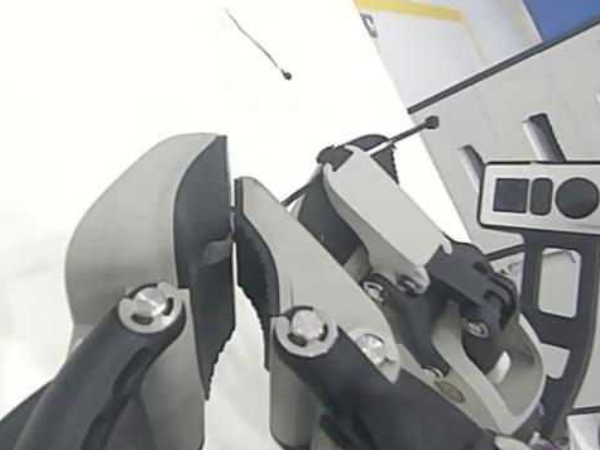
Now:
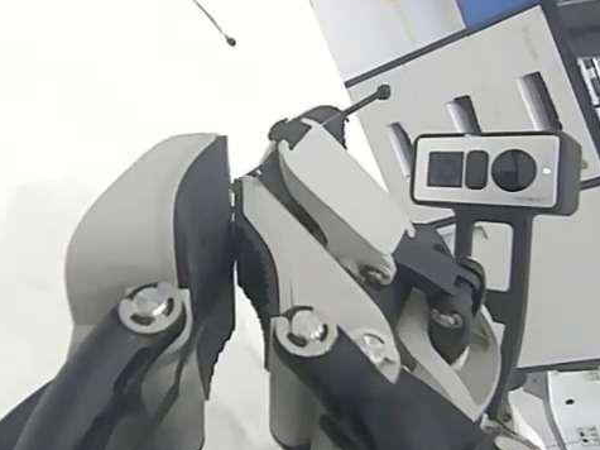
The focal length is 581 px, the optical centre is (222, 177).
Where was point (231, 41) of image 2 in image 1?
[287, 74]
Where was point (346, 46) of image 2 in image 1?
[410, 70]
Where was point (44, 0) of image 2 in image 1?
[103, 49]
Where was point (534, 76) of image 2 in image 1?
out of view
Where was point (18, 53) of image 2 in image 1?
[79, 99]
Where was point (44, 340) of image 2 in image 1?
hidden
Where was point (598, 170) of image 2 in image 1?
out of view
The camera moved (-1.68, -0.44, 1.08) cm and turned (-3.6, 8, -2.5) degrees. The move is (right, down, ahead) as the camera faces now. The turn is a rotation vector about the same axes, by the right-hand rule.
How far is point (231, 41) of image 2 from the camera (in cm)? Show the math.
In image 1: (287, 74)
Lens distortion: small
Corrected for the turn = (287, 74) rotated by (3.6, -8, 2.5) degrees = (211, 38)
Parallax in x = 211 − 231 = -20 px
Pixels from centre = 211 − 222 = -11 px
Depth = (focal length × move right − pixels from centre × move ahead) ÷ parallax = (581 × (-1.68) − (-11) × 1.08) ÷ (-20) = (-976.08 − (-11.88)) ÷ (-20) = -964.2 ÷ (-20) = 48.2 cm
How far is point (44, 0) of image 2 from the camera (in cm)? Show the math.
In image 1: (103, 49)
Lens distortion: small
Corrected for the turn = (103, 49) rotated by (3.6, -8, 2.5) degrees = (20, -3)
Parallax in x = 20 − 44 = -24 px
Pixels from centre = 20 − 222 = -202 px
Depth = (focal length × move right − pixels from centre × move ahead) ÷ parallax = (581 × (-1.68) − (-202) × 1.08) ÷ (-24) = (-976.08 − (-218.16)) ÷ (-24) = -757.92 ÷ (-24) = 31.6 cm
